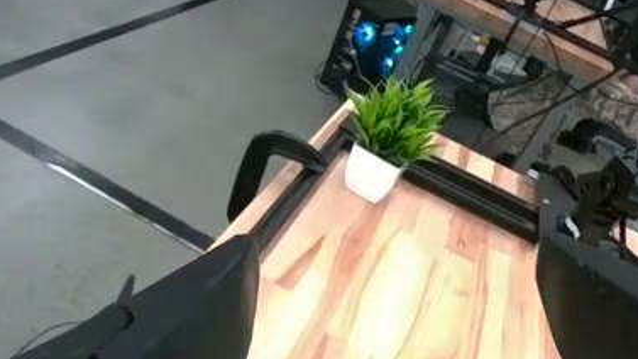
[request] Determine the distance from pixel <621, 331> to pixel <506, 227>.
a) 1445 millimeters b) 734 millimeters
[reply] b)
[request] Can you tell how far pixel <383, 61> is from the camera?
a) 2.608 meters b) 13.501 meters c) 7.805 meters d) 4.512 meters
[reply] a)
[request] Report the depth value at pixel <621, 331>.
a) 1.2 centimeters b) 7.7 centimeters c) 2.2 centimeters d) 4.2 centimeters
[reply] b)
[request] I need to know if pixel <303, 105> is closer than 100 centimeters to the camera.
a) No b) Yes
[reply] a)
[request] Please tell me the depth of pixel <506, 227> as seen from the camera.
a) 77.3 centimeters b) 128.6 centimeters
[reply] a)
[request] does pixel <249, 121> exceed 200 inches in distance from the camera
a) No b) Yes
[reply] a)
